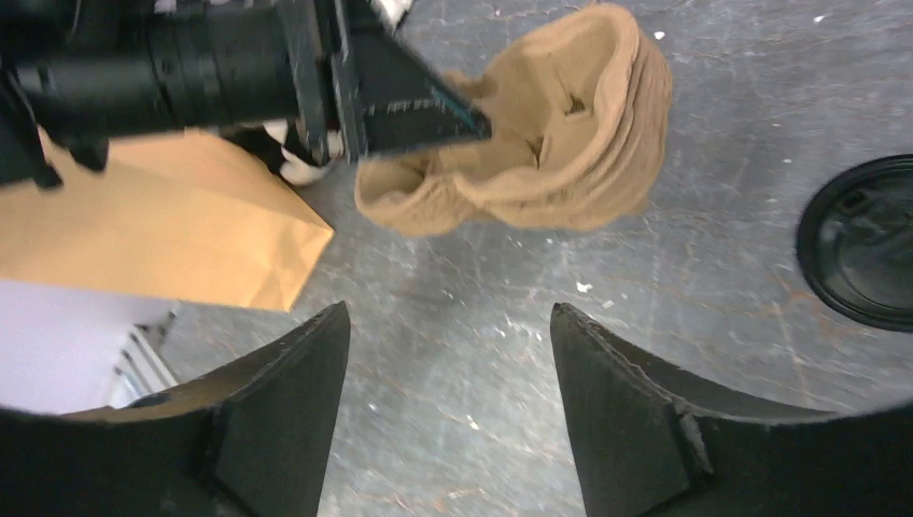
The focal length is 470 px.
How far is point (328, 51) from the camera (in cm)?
21.1
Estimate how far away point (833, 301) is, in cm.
25.9
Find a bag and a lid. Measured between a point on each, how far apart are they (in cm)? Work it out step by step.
Bag: pixel (140, 226), depth ≈ 35.9 cm
Lid: pixel (861, 242), depth ≈ 25.7 cm
Gap in the image plane ≈ 47.1 cm
Depth gap = 35.9 - 25.7 = 10.2 cm
Distance = √(gap in the image plane² + depth gap²) = √(47.1² + 10.2²) = 48.2 cm
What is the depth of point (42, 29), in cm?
18.4
